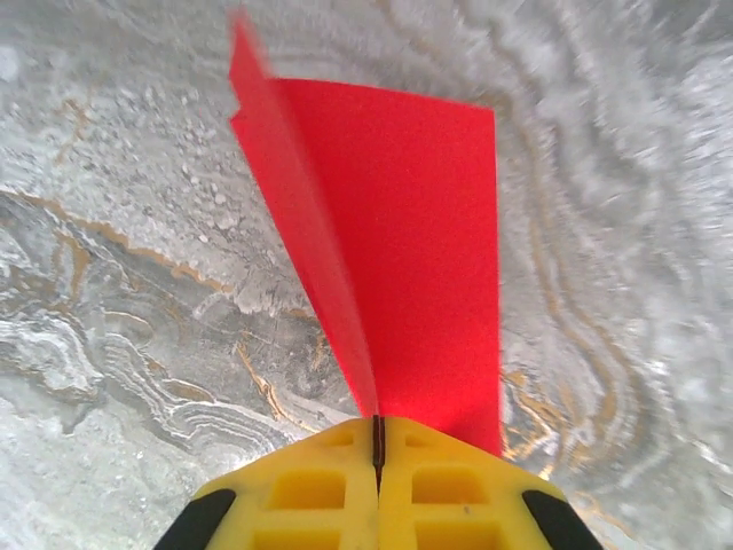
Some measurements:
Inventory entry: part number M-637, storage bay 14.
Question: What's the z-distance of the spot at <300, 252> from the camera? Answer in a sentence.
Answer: I'd estimate 5.5in.

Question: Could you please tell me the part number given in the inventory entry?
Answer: Part number M-637

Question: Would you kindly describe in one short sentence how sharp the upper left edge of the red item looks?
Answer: The upper left edge of the red item looks blurry.

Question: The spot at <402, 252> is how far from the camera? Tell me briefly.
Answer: About 5.5in.

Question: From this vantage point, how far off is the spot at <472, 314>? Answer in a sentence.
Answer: Its depth is about 5.6in.

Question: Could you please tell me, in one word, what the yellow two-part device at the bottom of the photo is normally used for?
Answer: Gripping

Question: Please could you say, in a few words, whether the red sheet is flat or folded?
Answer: It is folded.

